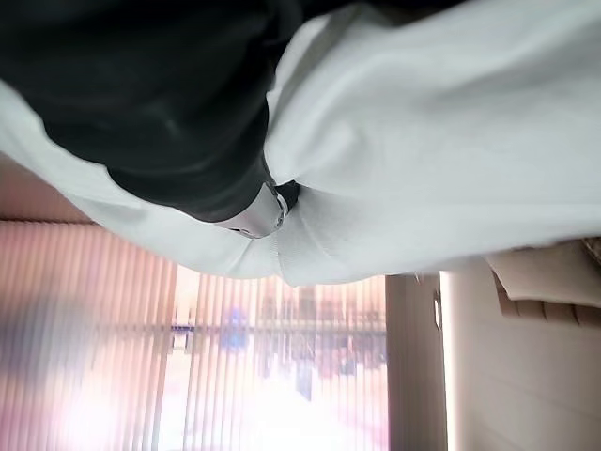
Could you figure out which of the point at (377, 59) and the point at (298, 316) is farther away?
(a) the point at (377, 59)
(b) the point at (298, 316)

b

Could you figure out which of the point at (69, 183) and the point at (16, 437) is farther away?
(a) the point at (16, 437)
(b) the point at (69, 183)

a

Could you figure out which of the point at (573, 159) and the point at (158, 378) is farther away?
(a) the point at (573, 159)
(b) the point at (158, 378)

b

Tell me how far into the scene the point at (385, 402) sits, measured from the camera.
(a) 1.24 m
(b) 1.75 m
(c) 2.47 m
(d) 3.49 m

b

